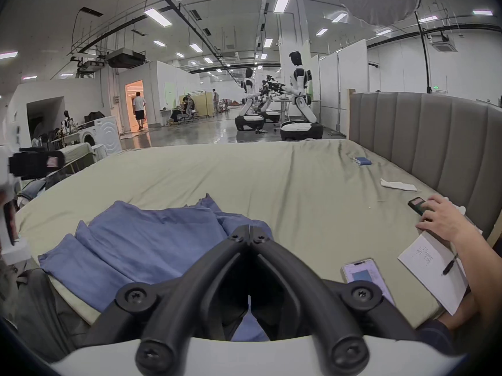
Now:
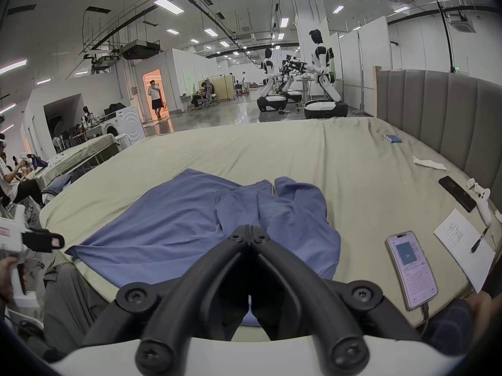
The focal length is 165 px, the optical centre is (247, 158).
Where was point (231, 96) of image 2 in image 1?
[210, 113]
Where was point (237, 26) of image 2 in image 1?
[222, 44]
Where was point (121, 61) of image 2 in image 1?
[106, 68]
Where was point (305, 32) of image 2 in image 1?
[286, 53]
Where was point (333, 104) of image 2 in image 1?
[309, 125]
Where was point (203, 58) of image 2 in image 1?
[187, 73]
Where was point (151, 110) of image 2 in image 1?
[131, 122]
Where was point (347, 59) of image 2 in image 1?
[326, 81]
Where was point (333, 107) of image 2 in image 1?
[309, 128]
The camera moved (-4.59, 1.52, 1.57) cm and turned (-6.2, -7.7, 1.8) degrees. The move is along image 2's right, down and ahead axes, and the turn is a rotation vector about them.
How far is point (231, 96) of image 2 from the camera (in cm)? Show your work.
In image 1: (210, 113)
Lens distortion: small
Corrected for the turn = (210, 113) rotated by (6.2, 7.7, -1.8) degrees = (230, 95)
Parallax in x = 230 − 231 = -1 px, too small to triangulate
Depth ≈ 752.1 cm
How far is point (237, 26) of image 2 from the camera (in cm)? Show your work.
In image 1: (222, 44)
Lens distortion: too large to triangulate
Depth ≈ 668.8 cm
